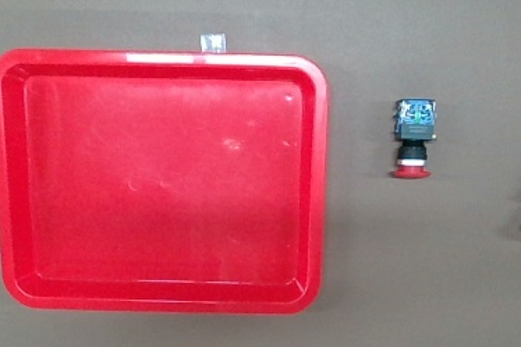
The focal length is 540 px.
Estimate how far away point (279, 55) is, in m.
0.524
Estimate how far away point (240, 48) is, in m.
0.545
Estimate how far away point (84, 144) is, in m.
0.561
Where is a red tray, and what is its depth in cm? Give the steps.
Pixel: (4, 199)
Endpoints: (153, 311), (159, 53)
Size in pixels = sqrt((159 - 153)^2 + (311 - 53)^2) = 258 px
True size ≈ 26.2 cm
Depth = focal length * true size / size in pixels = 540 * 26.2 / 258 = 54.8 cm
